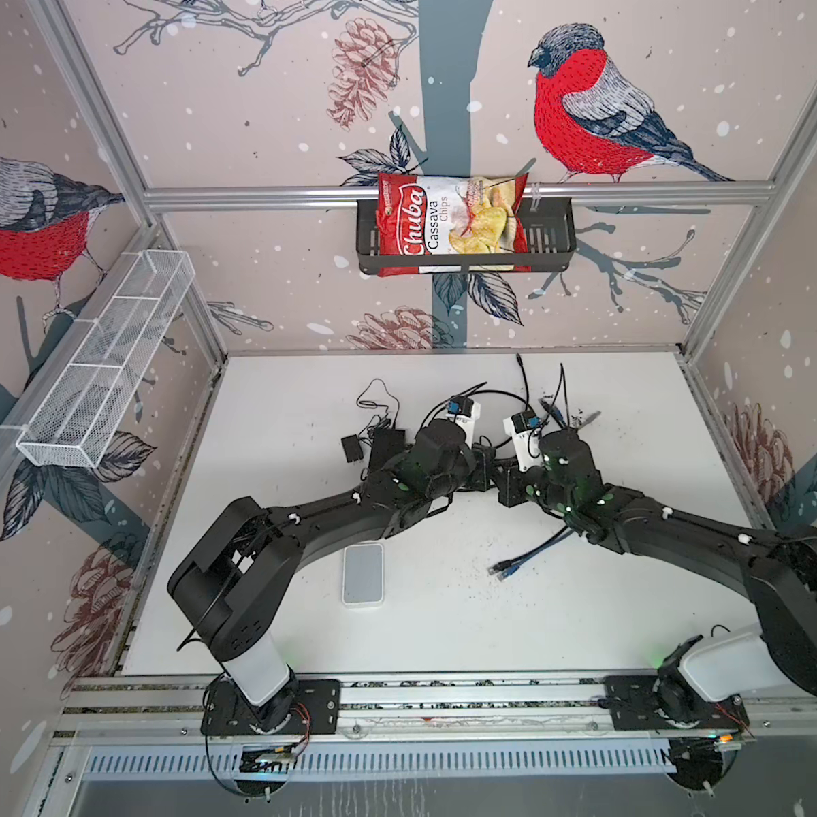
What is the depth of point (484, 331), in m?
1.261
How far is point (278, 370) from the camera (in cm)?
123.4
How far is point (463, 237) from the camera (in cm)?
90.9
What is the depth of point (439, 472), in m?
0.686
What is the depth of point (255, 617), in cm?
46.6
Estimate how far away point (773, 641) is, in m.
0.464
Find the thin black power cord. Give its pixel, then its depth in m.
(378, 378), 1.143 m
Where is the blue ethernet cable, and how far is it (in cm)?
(509, 570), 87.8 cm
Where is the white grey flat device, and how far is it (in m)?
(363, 566), 0.872 m
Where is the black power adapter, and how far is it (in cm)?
(351, 444), 105.7 cm
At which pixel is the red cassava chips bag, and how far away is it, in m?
(478, 214), 0.901 m
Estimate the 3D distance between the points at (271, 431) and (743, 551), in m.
0.888
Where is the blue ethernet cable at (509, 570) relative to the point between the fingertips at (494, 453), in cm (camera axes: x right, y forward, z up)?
2.8, 1.0, -20.9
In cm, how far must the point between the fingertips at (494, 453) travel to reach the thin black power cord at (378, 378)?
38.7
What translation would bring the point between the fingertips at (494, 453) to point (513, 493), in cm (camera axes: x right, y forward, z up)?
1.8, -8.9, -5.1
